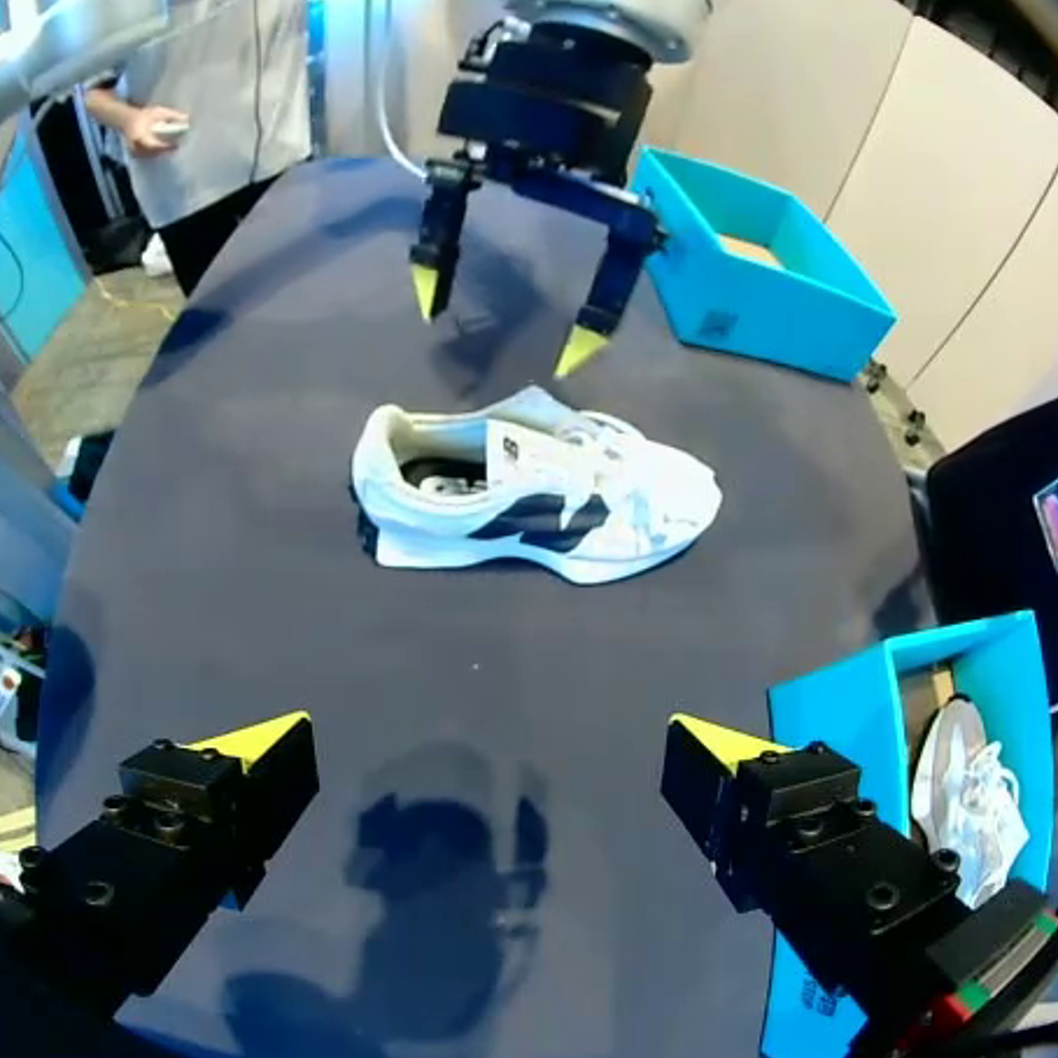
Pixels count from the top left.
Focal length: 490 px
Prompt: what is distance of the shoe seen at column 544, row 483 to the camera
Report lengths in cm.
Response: 30.9 centimeters

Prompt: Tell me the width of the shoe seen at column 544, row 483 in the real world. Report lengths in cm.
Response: 12.5 centimeters

